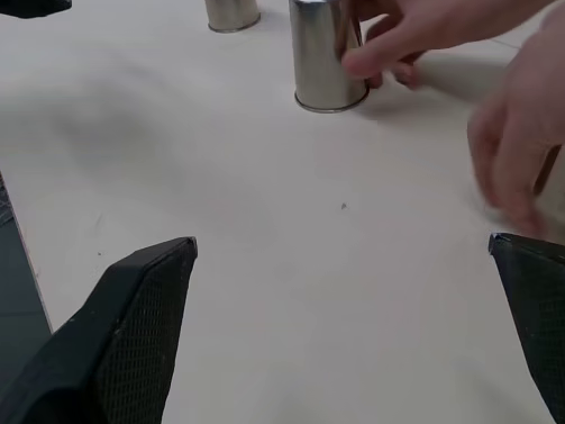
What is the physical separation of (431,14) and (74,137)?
0.908 ft

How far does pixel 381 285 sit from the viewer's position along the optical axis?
211mm

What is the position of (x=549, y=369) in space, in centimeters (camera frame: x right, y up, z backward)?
(4.8, -2.8, -7.7)

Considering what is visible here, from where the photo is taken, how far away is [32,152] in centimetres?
35.0

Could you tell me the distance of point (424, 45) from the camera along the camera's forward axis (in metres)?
0.272

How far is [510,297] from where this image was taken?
9.4 cm

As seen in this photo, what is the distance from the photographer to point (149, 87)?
396mm

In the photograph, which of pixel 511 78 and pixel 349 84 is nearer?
pixel 511 78

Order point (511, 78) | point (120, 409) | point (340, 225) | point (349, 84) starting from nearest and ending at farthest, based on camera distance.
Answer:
point (120, 409) → point (511, 78) → point (340, 225) → point (349, 84)

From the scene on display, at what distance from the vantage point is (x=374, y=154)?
0.286 m

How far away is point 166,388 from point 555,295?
0.072 m

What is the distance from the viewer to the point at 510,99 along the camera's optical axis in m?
0.172

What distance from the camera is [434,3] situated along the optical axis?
259 mm

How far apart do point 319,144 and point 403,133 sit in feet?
0.188

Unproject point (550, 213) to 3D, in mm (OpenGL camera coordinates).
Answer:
(122, -1, -196)

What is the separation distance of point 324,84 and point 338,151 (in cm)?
5.9

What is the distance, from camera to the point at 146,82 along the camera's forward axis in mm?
404

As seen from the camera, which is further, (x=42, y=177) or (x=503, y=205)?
(x=42, y=177)

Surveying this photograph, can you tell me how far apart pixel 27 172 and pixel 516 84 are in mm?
323

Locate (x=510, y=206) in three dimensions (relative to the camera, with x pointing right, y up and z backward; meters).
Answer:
(0.105, 0.003, -0.200)

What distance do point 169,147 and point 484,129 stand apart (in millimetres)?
215

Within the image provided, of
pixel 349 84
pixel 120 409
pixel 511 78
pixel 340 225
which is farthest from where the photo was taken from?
pixel 349 84

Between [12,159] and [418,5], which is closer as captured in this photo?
[418,5]
